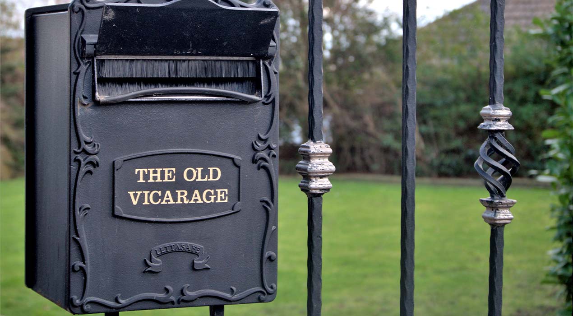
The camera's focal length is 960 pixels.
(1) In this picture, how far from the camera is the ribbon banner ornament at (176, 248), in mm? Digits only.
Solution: 1254
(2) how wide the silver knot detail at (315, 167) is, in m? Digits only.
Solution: 0.051
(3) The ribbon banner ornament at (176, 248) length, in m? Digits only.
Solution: 0.084
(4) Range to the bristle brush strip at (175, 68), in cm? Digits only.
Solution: 124.0
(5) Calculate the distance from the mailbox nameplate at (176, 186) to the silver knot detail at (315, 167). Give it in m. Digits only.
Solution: 0.181
